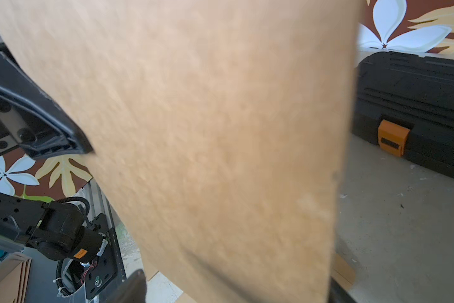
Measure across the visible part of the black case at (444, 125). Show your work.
True size ≈ 15.8 cm
Edges: (439, 172), (453, 60)
Size in the image = √((453 − 439)² + (172 − 60)²) = 113 px
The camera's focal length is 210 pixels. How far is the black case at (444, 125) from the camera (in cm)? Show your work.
Distance from the camera = focal length × true size ÷ size in the image = 210 × 15.8 ÷ 113 = 29.4 cm
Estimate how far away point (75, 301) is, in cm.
45.3
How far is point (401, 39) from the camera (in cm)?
47.1
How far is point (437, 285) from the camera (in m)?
0.24
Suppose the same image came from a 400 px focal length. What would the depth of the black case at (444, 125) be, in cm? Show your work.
Distance from the camera = focal length × true size ÷ size in the image = 400 × 15.8 ÷ 113 = 55.9 cm
